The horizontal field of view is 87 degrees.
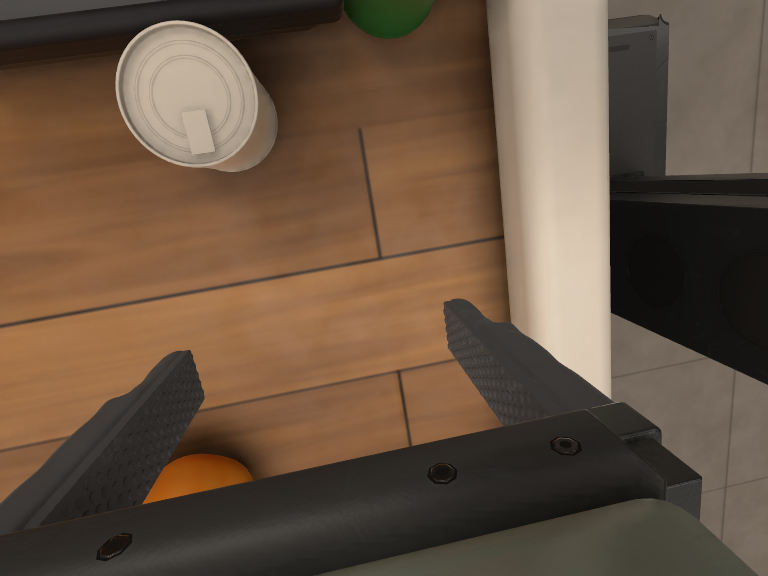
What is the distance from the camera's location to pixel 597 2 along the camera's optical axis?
267 mm

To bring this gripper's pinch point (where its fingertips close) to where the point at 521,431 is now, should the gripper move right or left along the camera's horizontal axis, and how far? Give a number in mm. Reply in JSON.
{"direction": "right", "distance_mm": 50}

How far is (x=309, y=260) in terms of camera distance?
1.162 feet

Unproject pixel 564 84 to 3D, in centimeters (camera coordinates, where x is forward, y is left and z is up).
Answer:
(27.6, -12.3, 13.8)

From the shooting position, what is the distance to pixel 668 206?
1.816 feet

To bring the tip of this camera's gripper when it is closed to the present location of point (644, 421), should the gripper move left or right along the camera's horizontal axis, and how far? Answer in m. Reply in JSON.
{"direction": "right", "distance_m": 0.079}

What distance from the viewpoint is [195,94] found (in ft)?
0.78

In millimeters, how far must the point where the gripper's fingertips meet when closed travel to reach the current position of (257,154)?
184

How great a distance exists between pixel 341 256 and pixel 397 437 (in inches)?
7.55

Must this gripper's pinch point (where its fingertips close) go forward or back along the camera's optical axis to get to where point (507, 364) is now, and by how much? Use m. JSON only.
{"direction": "back", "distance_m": 0.063}

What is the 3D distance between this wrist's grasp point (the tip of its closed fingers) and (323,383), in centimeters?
21.4

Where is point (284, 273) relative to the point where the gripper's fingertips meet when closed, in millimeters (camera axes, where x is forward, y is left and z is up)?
(172, 60, 40)

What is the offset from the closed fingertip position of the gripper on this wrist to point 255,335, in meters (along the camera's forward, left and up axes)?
(0.183, 0.089, -0.015)

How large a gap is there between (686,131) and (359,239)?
138.9 cm

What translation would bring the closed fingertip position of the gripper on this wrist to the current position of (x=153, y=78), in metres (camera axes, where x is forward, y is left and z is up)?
(0.050, 0.105, 0.147)

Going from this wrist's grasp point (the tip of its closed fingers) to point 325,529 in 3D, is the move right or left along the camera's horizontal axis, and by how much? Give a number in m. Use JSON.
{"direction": "right", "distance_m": 0.018}

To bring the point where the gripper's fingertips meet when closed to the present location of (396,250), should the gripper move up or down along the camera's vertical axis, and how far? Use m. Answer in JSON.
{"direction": "up", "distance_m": 0.061}

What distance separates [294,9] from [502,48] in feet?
0.49

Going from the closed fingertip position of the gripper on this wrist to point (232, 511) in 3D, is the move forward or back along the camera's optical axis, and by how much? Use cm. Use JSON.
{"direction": "back", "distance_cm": 11.8}

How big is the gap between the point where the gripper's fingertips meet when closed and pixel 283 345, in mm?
201
